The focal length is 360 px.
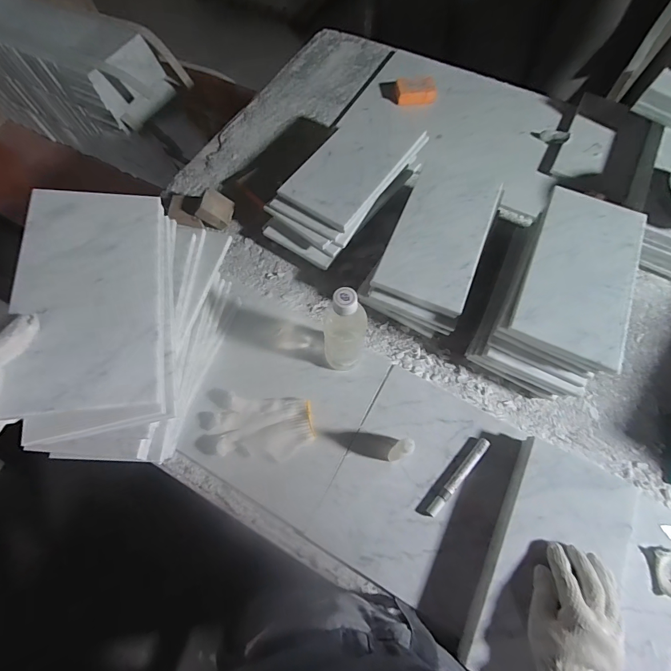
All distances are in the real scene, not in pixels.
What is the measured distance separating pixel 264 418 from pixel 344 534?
209 millimetres

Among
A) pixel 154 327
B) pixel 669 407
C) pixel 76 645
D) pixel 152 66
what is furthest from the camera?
pixel 152 66

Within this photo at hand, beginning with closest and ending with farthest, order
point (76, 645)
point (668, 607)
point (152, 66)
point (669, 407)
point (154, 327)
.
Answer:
point (154, 327), point (668, 607), point (669, 407), point (76, 645), point (152, 66)

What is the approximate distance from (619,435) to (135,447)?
0.741m

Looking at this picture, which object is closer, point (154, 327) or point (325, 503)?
point (154, 327)

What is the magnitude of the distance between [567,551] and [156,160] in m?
1.722

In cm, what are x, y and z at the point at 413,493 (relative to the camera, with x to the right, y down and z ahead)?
(11.4, 23.4, 53.2)

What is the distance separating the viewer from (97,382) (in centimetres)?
37.9

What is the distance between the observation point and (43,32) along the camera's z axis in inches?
51.44

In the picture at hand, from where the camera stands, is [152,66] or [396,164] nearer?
[396,164]

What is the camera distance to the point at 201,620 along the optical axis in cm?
124.7

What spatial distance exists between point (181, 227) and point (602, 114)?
1119 millimetres

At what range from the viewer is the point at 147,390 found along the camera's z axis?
0.393m

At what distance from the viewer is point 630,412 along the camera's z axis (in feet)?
1.993

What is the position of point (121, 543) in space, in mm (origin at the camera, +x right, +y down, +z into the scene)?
(-761, 740, 1250)

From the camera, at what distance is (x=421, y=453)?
548mm

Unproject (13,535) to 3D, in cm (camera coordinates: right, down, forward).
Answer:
(-114.3, 71.1, 124.1)

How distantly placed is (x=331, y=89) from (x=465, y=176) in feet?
1.706

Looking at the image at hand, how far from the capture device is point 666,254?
0.683 meters

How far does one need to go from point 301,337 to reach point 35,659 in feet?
4.782

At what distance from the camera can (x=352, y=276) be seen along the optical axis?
0.744 metres

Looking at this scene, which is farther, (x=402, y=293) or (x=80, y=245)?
(x=402, y=293)

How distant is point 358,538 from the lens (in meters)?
0.519
